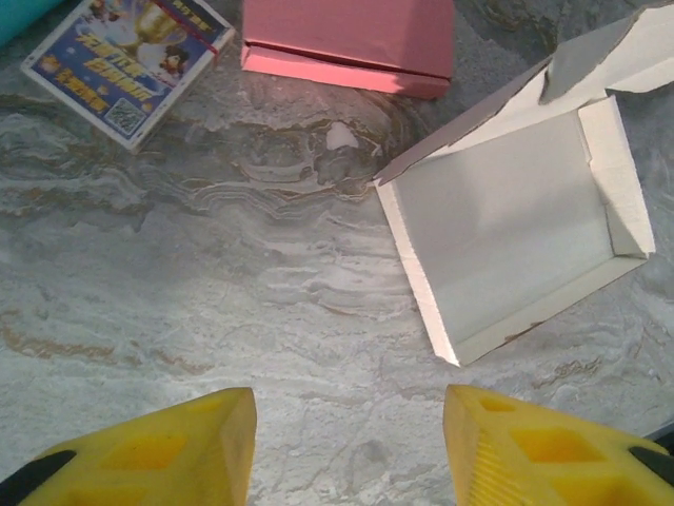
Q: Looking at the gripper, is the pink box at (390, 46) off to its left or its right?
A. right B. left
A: A
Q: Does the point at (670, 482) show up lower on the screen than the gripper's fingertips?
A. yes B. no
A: A
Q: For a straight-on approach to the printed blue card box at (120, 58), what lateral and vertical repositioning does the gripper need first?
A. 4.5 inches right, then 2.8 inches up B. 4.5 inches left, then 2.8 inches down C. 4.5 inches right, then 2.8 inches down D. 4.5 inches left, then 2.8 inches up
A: D
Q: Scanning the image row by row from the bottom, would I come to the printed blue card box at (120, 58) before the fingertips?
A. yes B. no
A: B
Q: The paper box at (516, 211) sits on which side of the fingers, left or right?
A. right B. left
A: A
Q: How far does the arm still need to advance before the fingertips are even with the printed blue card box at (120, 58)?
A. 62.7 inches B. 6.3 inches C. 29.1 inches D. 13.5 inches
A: B
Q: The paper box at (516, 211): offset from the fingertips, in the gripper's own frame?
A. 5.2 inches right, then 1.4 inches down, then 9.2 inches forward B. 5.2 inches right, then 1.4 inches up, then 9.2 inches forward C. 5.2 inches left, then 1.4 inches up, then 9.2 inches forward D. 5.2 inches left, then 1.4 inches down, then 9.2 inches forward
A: A
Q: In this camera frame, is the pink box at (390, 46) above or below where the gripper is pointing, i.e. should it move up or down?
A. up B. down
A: A
